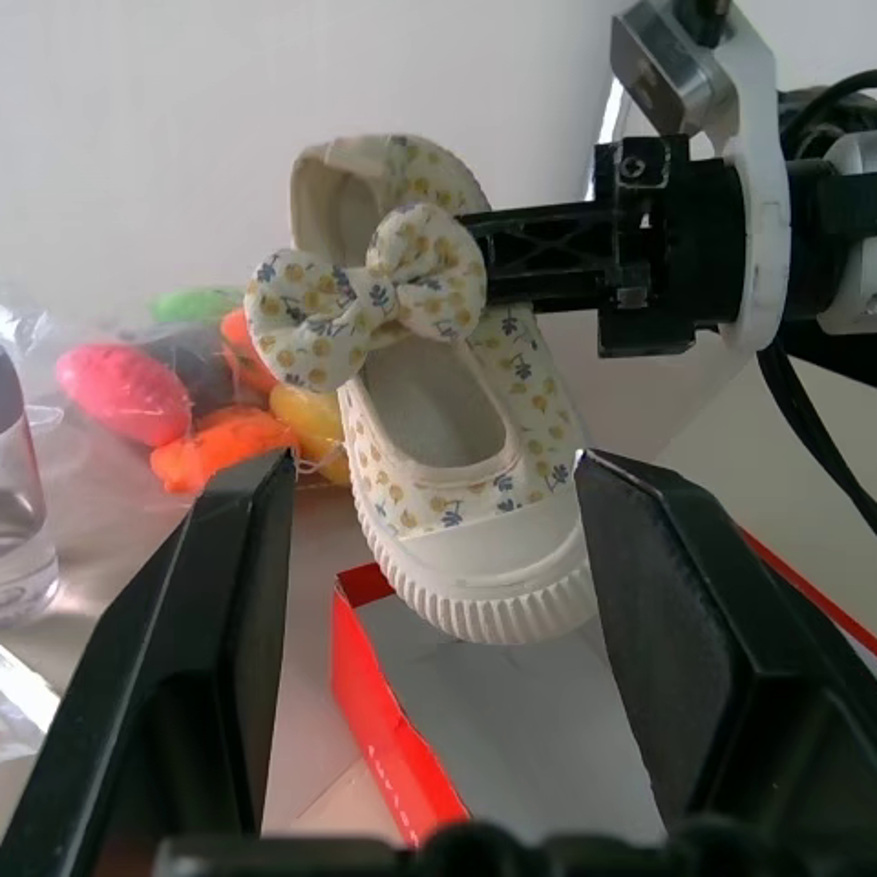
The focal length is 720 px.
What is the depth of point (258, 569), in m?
0.073
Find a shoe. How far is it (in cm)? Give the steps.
Position in the image: (464, 443)
Endpoints: (318, 148), (524, 642)
Span in pixels = sqrt((524 - 318)**2 + (642 - 148)**2) = 535 px
Actual span ~ 15.2 cm
Distance = focal length * actual span / span in pixels = 720 * 15.2 / 535 = 20.5 cm
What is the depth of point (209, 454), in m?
0.409
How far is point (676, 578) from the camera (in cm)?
7.0
